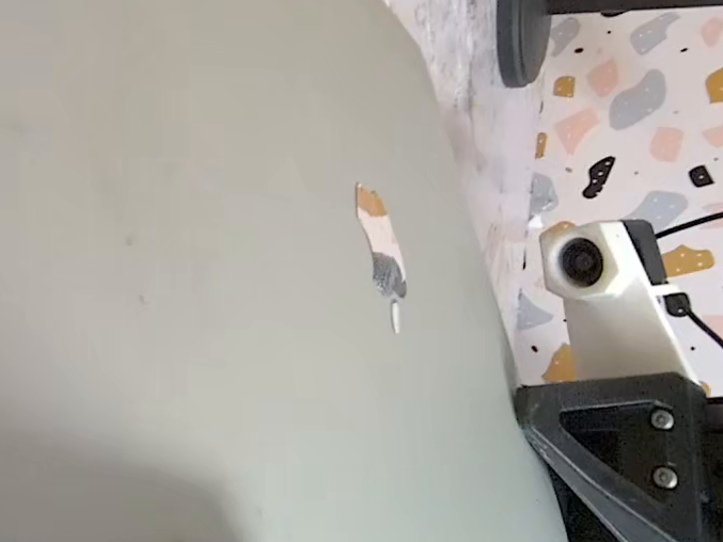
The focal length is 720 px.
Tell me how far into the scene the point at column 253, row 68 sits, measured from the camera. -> About 154 mm.
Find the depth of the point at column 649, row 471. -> About 331 mm.
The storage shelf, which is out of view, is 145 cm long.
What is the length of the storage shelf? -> 145 cm
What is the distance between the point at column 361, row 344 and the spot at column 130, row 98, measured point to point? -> About 92 mm.
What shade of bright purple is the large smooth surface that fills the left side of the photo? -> The large smooth surface is not purple; it is a pale greyish green.
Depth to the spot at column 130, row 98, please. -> About 103 mm.
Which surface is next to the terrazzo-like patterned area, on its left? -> A large, smooth, greyish-green surface lies to the left of the patterned area.
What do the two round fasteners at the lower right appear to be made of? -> Metal
